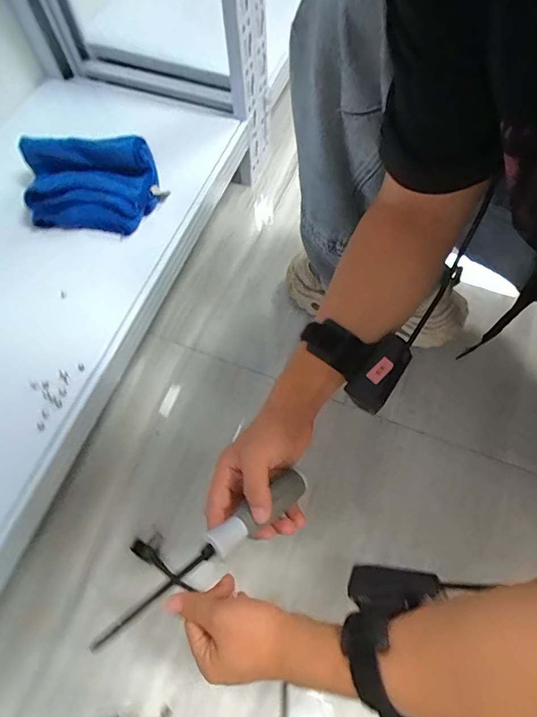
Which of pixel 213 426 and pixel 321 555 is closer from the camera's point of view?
pixel 321 555

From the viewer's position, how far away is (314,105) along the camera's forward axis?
1.267 ft

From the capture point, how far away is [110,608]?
555 mm

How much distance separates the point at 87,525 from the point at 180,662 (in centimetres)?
21.0

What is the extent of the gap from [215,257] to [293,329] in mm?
199

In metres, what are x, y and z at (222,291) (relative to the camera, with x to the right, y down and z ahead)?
(-0.080, -0.117, 0.744)

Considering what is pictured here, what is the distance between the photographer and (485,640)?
235 mm

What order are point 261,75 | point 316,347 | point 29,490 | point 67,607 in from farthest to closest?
point 261,75, point 67,607, point 29,490, point 316,347

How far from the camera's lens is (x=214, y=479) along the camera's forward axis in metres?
0.378

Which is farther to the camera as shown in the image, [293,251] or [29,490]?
[293,251]

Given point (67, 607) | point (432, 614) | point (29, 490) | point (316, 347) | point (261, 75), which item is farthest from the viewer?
point (261, 75)

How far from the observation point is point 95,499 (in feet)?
1.964

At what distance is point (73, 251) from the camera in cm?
62.9

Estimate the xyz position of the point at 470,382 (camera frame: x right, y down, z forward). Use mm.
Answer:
(303, 35, 639)

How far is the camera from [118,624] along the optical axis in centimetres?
28.3

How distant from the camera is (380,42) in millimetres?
322

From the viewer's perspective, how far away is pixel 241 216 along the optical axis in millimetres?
796

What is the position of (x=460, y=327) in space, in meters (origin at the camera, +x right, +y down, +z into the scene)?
(0.290, -0.047, 0.646)

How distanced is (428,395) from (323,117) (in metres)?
0.415

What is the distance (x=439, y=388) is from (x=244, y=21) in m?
0.589

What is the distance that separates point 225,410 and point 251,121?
485 mm

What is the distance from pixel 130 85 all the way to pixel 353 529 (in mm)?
909

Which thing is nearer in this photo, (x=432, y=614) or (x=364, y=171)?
(x=432, y=614)
